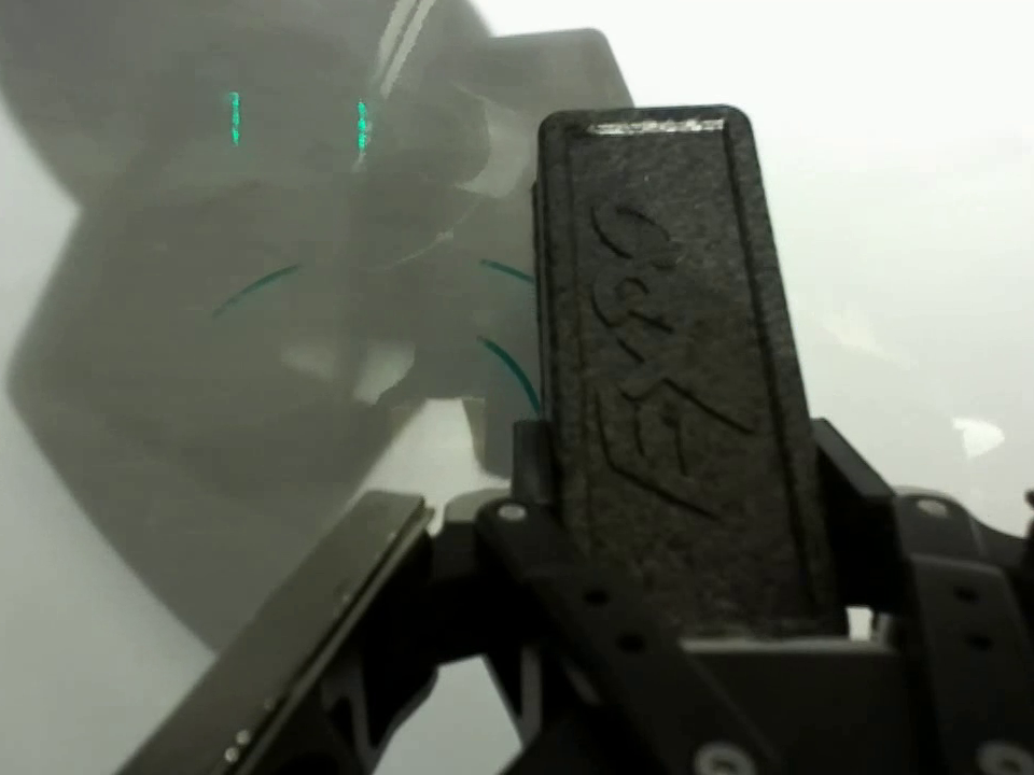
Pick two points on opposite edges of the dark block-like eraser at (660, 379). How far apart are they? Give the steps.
Real size ≈ 4.7 cm
Opposite edges: (544, 400), (795, 356)
Apparent size = sqrt((795 - 544)^2 + (400 - 356)^2) = 255 px
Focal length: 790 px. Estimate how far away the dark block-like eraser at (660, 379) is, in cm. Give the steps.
Depth = focal length * real size / apparent size = 790 * 4.7 / 255 = 14.6 cm
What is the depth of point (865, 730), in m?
0.082
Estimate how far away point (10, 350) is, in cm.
22.4
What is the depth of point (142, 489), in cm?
22.6
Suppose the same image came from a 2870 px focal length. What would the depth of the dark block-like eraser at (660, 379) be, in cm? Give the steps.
Depth = focal length * real size / apparent size = 2870 * 4.7 / 255 = 52.9 cm
